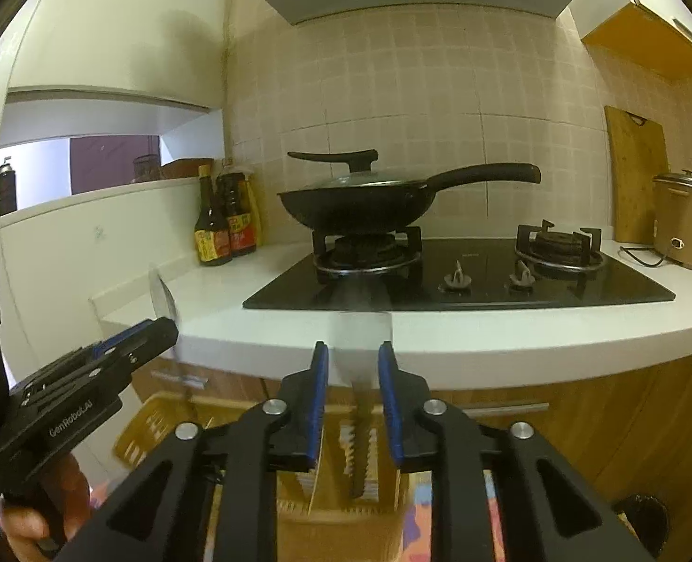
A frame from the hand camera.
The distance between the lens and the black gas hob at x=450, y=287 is 39 cm.
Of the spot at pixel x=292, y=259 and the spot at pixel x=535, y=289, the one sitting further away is the spot at pixel x=292, y=259.
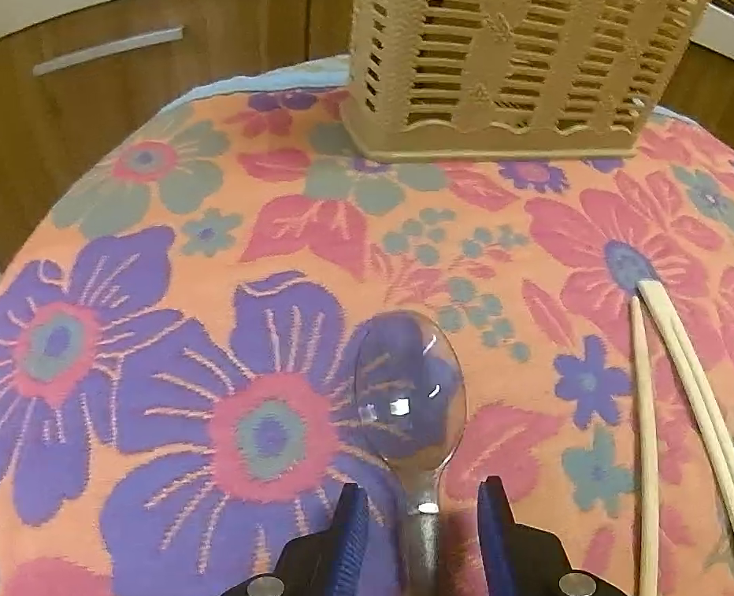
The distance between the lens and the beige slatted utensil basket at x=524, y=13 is 18 cm.
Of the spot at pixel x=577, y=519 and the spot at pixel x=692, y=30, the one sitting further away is the spot at pixel x=692, y=30.
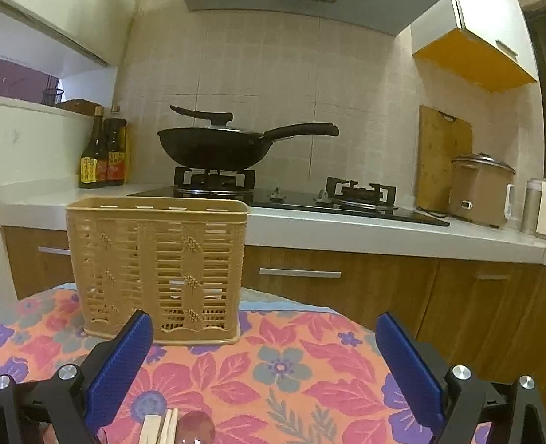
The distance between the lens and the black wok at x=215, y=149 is 62 cm.
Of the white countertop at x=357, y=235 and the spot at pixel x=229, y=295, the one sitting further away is the white countertop at x=357, y=235.
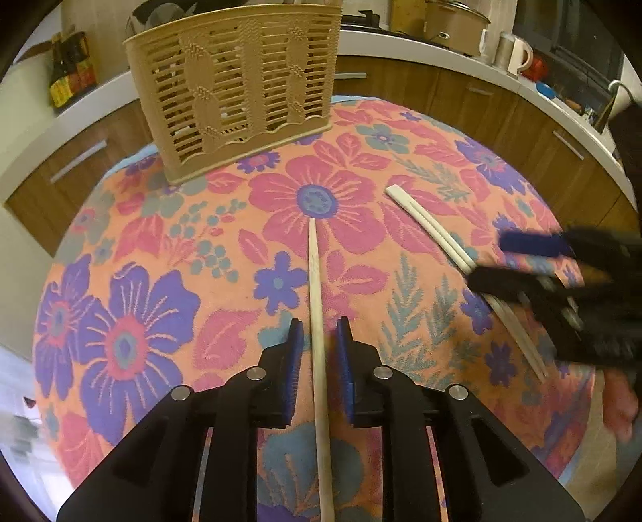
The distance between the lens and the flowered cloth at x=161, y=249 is 15 cm.
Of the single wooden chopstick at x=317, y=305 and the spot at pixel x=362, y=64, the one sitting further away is the spot at pixel x=362, y=64.
